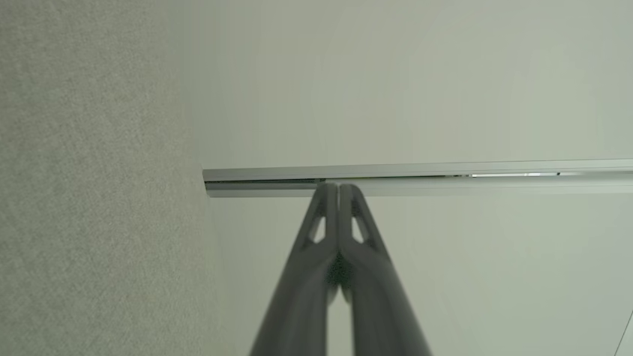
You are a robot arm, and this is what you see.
Query: Guess how far the surface at <174, 306> is from the lens. (Unit: centimetres) Return JSON.
Result: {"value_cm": 32.2}
Query: When you look at this picture and think about how far things are from the camera, which would you say is nearer, the surface at <497, 107> or the surface at <204, 233>? Return JSON.
Result: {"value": "surface at <204, 233>"}
Query: Figure out whether the surface at <540, 315> or the surface at <235, 128> is nearer the camera. Return JSON.
Result: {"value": "surface at <235, 128>"}
Query: Could you estimate how far the surface at <424, 141> is from the camera? (Unit: centimetres) Return JSON.
Result: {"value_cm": 63.4}
